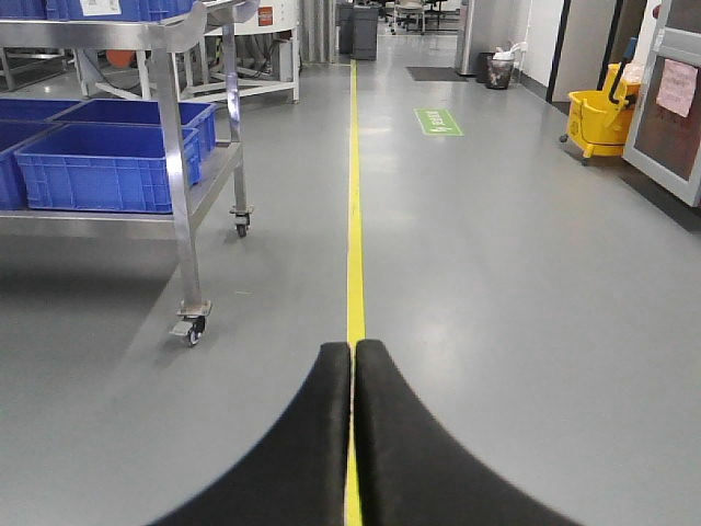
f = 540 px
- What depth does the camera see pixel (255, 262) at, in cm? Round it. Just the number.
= 211
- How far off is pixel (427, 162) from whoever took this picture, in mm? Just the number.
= 3223
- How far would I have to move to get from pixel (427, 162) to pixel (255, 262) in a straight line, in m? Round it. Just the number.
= 1.49
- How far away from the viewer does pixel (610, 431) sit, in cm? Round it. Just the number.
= 139
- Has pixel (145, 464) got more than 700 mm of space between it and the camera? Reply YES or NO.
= YES
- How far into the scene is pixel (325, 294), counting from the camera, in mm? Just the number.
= 1916
